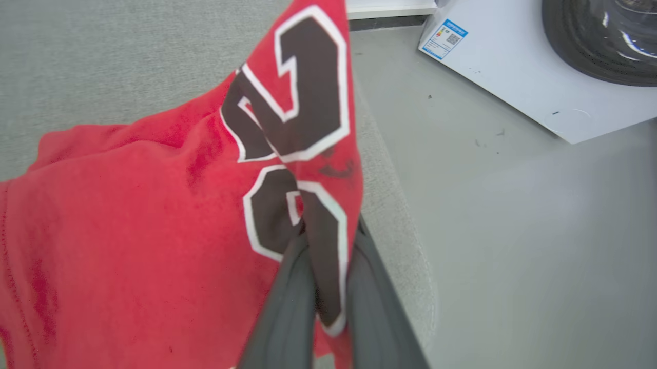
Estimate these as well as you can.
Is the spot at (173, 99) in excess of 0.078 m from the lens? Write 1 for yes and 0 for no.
1
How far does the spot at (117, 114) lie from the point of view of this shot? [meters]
I'd say 0.164 m.
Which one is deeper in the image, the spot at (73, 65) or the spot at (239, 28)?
My answer is the spot at (239, 28).
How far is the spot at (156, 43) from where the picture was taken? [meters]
It's about 0.185 m away.
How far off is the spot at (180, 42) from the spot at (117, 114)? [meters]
About 0.073 m apart.
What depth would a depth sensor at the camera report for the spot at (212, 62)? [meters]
The spot at (212, 62) sits about 0.193 m away.
